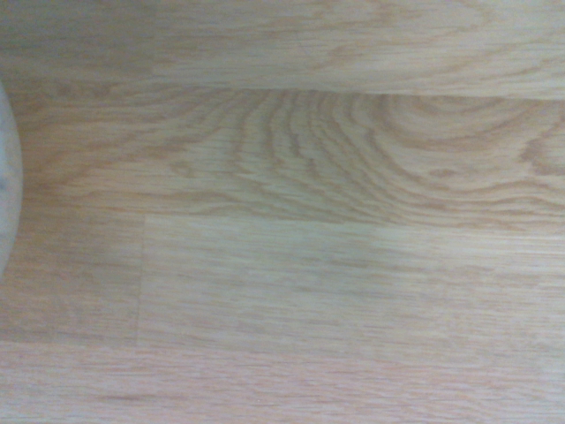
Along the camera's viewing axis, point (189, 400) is 19.9 cm out.
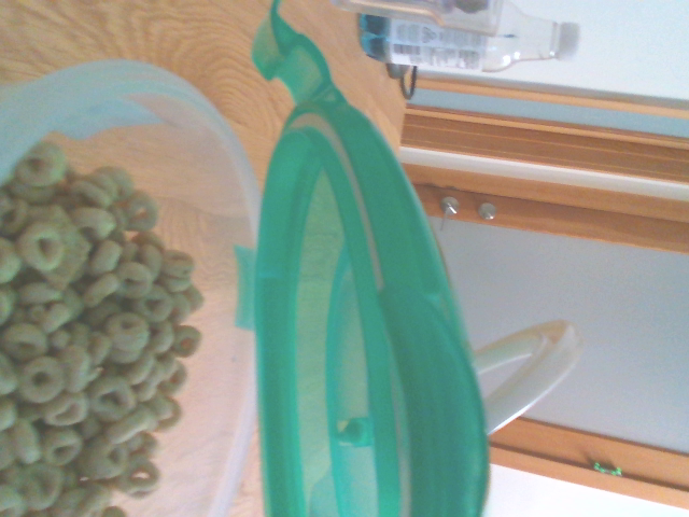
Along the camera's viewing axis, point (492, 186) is 247.2 cm out.
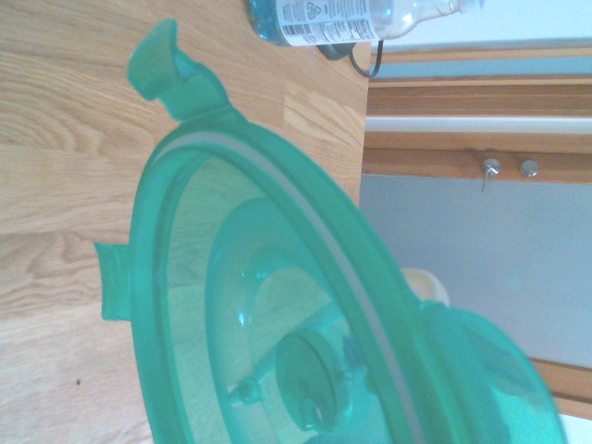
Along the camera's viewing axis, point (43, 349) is 36.3 cm out.
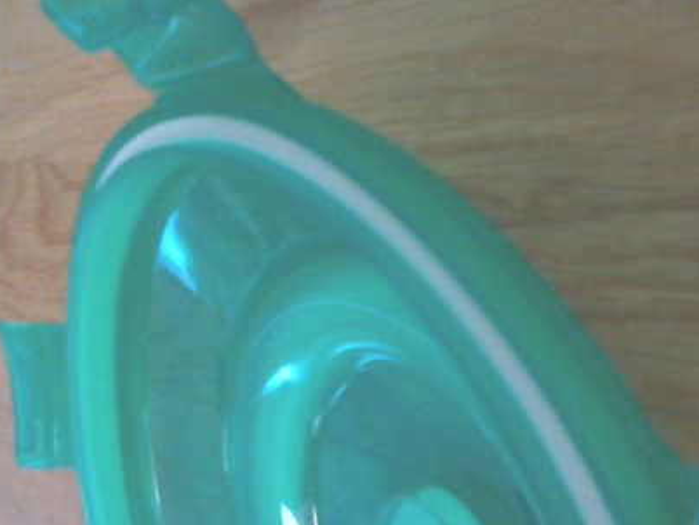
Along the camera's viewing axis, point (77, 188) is 25.9 cm out.
